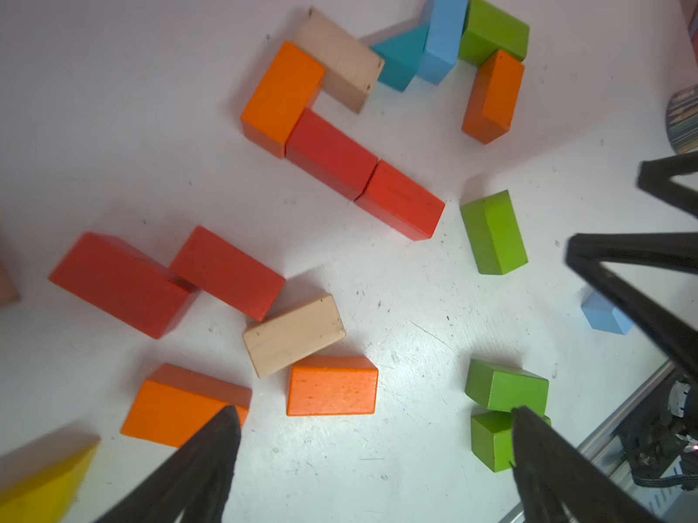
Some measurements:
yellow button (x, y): No yellow button in this image
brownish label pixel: Brownish label not visible
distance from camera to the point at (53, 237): 187 mm
